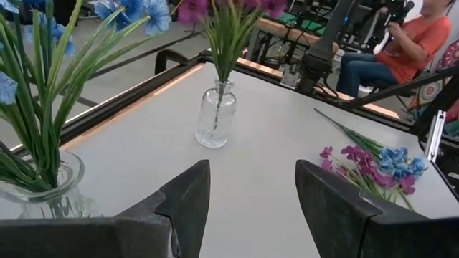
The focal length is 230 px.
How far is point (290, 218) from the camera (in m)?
0.363
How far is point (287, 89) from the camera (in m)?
0.777
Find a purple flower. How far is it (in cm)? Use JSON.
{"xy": [327, 150], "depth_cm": 51.0}
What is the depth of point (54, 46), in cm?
14.3
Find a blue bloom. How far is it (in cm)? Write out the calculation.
Location: (8, 84)
Opposite edges: (8, 77), (8, 104)
Span in pixels = 104 - 77 = 27 px
Actual span ≈ 1.5 cm
Distance from the camera = focal length · actual span / span in pixels = 230 · 1.5 / 27 = 12.8 cm
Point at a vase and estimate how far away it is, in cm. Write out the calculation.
Location: (219, 104)
Opposite edges: (200, 110), (232, 117)
Span in pixels = √((232 - 200)² + (117 - 110)²) = 33 px
Actual span ≈ 6.0 cm
Distance from the camera = focal length · actual span / span in pixels = 230 · 6.0 / 33 = 41.8 cm
